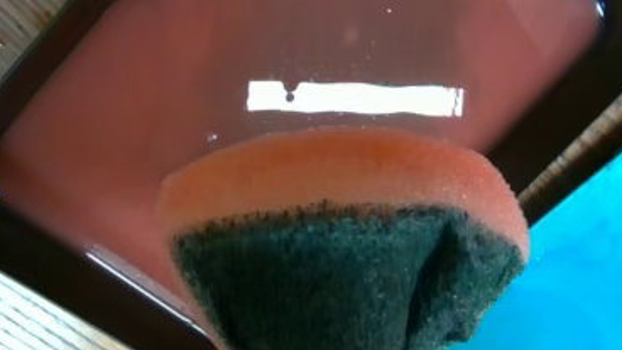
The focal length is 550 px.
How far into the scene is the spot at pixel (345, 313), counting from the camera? 6.7 cm
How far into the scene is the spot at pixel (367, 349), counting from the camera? 6.8 cm
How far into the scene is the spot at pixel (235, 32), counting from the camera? 24.2 cm
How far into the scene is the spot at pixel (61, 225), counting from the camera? 24.7 cm
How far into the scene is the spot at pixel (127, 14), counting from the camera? 23.0 cm
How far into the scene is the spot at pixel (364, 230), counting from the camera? 6.6 cm
